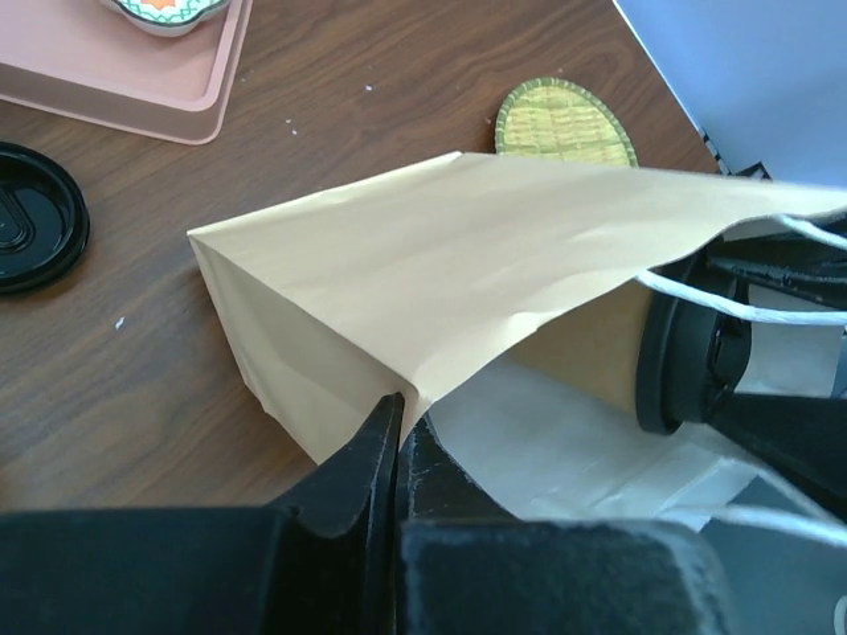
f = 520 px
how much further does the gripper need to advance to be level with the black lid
173 mm
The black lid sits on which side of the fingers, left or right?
Left
